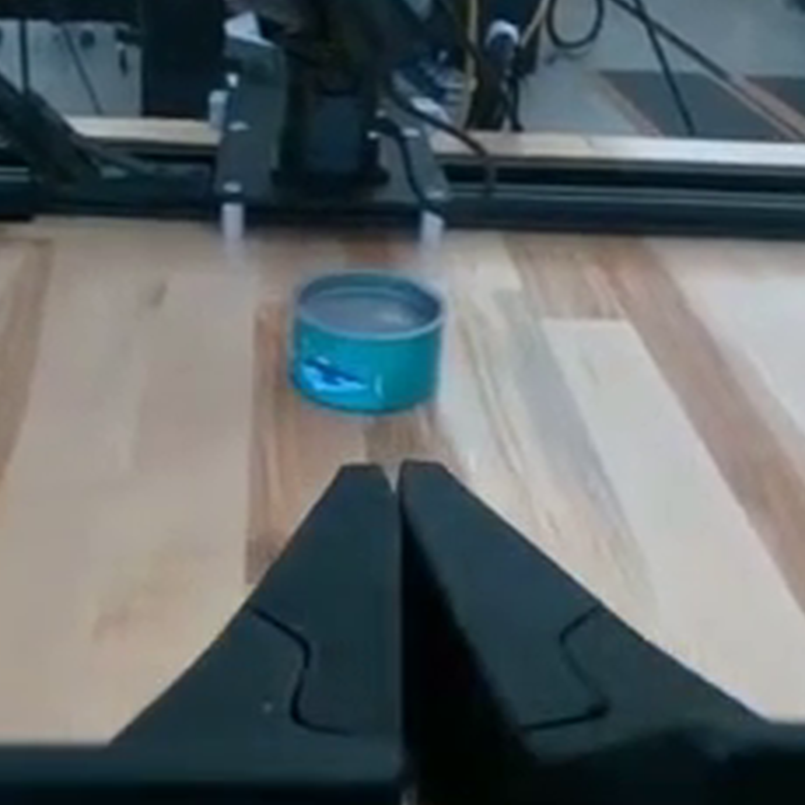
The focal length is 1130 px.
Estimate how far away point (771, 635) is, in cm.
34.9
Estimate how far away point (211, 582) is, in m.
0.363
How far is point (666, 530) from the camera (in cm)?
39.5
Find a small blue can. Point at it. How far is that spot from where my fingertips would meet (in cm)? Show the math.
Where the fingertips would meet: pixel (364, 524), depth ≈ 10.9 cm
Small blue can: pixel (365, 313), depth ≈ 47.3 cm
Ahead = object depth − fingertip depth = 47.3 − 10.9 = 36.4 cm
Right of the fingertips ≈ 3.6 cm
Down from the fingertips ≈ -2.6 cm
Total distance = √(ahead² + right² + down²) = √(36.4² + 3.6² + (-2.6)²) = 36.7 cm
